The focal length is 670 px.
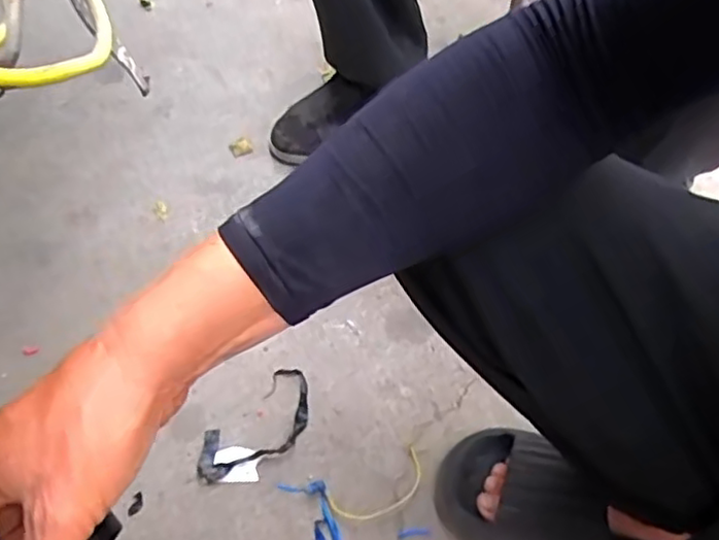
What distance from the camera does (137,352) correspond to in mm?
277

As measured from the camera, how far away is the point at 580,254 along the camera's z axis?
15.49 inches

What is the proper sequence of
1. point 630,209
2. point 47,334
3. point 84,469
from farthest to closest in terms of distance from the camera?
point 47,334 → point 630,209 → point 84,469

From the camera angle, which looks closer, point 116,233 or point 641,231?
point 641,231

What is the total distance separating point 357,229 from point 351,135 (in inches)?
1.71

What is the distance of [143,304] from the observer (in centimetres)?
28.1

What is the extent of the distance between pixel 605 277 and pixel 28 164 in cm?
76.8

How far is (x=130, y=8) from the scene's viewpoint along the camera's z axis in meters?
1.16

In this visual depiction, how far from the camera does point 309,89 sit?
3.514 ft

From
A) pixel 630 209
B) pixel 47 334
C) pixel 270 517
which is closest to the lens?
pixel 630 209

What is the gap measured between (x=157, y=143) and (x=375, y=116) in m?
0.71

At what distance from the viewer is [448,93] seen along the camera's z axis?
30.4 cm

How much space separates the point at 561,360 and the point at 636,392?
0.152ft

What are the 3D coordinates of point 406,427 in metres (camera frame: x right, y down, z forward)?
(0.049, 0.166, 0.707)

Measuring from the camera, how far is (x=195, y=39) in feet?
3.75

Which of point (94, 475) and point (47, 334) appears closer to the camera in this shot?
point (94, 475)

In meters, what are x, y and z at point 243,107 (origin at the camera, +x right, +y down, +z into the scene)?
(-0.174, -0.244, 1.008)

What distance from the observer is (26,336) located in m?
0.75

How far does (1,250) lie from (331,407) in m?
0.46

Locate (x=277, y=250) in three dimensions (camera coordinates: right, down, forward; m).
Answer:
(-0.036, -0.008, 0.293)

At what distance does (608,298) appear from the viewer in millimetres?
399

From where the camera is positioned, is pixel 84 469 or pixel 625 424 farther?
pixel 625 424

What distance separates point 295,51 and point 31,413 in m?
0.93
